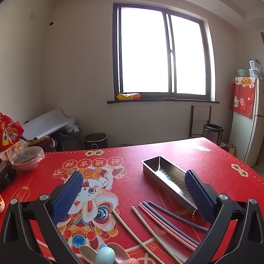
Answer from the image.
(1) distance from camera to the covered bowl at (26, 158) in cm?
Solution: I'd estimate 43 centimetres.
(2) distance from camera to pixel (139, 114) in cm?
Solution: I'd estimate 138 centimetres.
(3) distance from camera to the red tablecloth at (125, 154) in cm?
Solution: I'd estimate 62 centimetres.
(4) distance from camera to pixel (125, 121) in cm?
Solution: I'd estimate 138 centimetres.
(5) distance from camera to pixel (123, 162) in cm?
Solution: I'd estimate 54 centimetres.
